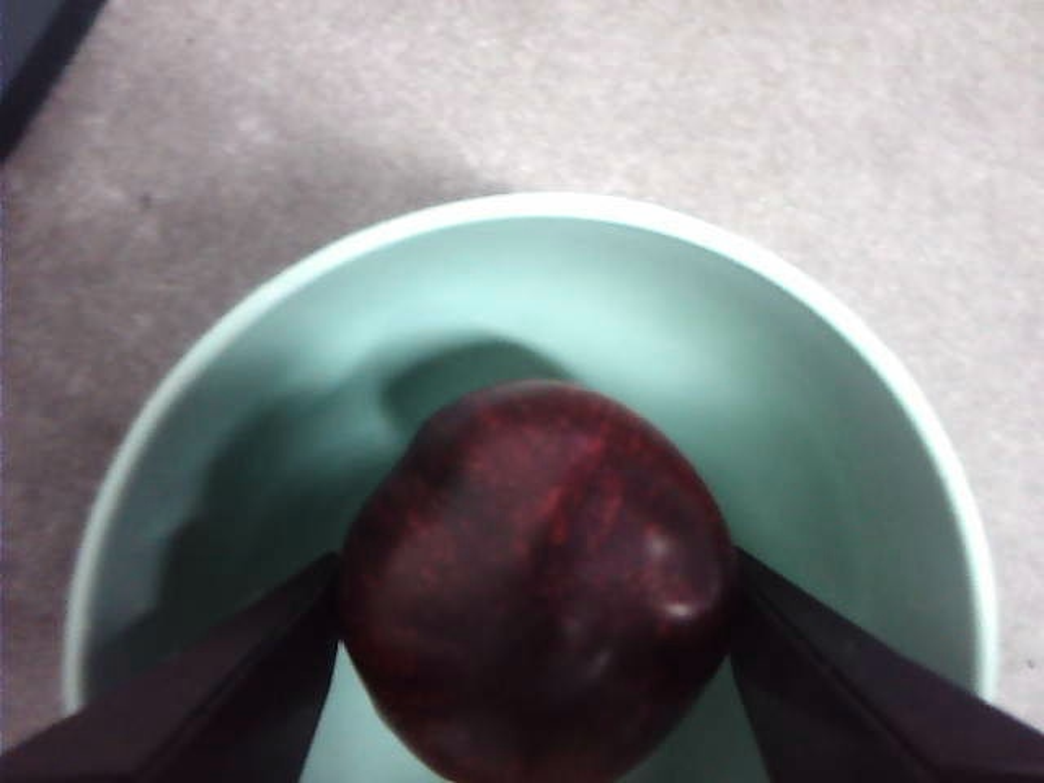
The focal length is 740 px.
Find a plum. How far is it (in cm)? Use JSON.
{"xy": [539, 586], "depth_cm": 9.3}
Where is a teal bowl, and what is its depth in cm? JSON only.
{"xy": [240, 473], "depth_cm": 11.4}
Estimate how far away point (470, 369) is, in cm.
14.2
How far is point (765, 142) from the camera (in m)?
0.17
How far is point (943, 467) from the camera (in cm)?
10.4
